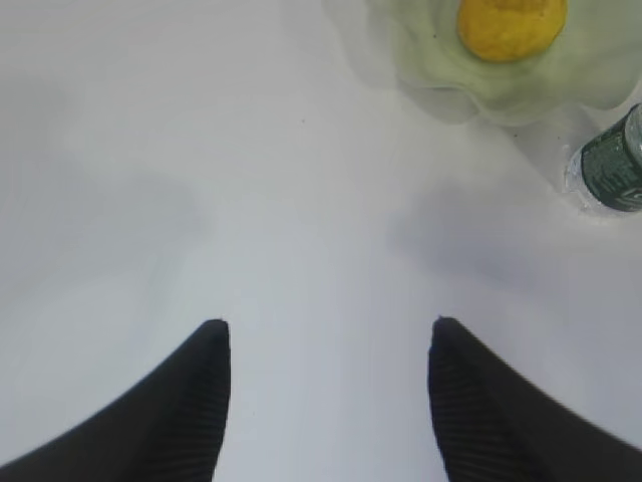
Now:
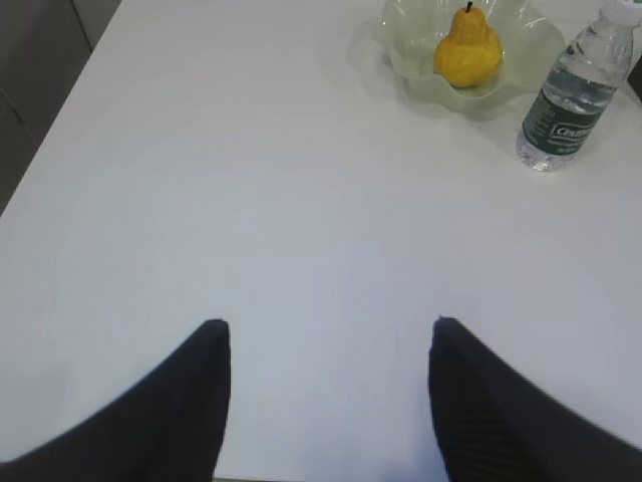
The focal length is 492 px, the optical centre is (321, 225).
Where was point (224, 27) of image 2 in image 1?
out of view
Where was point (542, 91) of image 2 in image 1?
[622, 135]
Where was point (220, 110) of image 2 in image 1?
[134, 123]
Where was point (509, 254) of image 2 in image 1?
[535, 368]
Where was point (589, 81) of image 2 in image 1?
out of view
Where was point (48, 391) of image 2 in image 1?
out of view
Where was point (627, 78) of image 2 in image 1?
out of view
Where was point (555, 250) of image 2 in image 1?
[598, 359]
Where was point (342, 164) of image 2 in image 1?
[313, 217]
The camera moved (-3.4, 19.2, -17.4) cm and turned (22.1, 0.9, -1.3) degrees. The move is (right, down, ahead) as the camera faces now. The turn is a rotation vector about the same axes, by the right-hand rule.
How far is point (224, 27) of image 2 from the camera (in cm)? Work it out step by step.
Same point in image 1: out of view, so can't triangulate
Depth ≈ 64.1 cm
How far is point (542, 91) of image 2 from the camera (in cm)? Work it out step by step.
Same point in image 1: (622, 135)
Lens distortion: small
With the camera's turn undone = (622, 135) rotated by (-22.1, -0.9, 1.3) degrees = (613, 334)
Shift in y = 334 − 91 = 243 px
Pixels from centre = 334 − 225 = 109 px
Depth = (focal length × move down − pixels from centre × move ahead) ÷ shift = (492 × 19.2 − 109 × (-17.4)) ÷ 243 = (9446.4 − (-1896.6)) ÷ 243 = 11343 ÷ 243 = 46.7 cm
